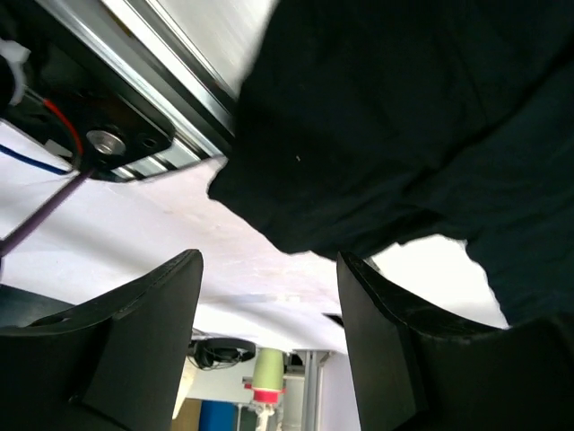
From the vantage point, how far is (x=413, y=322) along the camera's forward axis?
0.241 feet

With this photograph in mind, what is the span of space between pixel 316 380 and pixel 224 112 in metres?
0.824

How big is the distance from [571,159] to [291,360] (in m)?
0.978

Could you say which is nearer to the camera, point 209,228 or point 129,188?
point 129,188

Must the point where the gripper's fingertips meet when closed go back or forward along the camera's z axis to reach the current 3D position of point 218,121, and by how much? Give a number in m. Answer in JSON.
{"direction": "forward", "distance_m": 0.038}

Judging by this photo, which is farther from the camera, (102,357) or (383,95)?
(383,95)

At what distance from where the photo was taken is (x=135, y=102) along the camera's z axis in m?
0.180

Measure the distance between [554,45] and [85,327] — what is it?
0.167 m

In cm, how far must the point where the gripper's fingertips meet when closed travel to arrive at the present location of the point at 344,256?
3.3

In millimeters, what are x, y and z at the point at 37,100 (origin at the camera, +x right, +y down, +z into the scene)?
(-125, -61, 179)

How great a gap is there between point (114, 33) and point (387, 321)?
153mm

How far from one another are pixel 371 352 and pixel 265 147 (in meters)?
0.113

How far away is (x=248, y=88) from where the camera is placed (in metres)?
0.162

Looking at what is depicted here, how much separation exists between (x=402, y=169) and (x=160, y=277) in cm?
14.3

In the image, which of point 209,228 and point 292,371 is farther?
point 292,371

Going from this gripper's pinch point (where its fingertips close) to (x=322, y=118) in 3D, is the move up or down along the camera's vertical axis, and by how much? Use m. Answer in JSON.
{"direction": "up", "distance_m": 0.064}

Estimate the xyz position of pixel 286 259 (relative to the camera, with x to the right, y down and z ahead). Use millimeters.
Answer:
(6, 41, 354)

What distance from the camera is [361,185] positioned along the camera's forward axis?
20.4cm

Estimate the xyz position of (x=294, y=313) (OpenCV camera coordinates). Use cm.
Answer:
(2.3, 15.2, 56.6)

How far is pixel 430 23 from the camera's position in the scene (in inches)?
4.84

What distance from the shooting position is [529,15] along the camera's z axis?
0.117 m

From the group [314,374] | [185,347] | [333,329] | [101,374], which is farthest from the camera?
[314,374]

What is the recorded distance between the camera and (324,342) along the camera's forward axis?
2.553 feet

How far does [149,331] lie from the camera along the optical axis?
94 mm

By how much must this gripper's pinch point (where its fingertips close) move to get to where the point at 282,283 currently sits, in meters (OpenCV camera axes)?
(0.009, 0.061, 0.276)

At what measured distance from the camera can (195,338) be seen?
0.915m

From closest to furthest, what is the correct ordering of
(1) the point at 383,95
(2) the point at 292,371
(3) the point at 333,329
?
(1) the point at 383,95 → (3) the point at 333,329 → (2) the point at 292,371
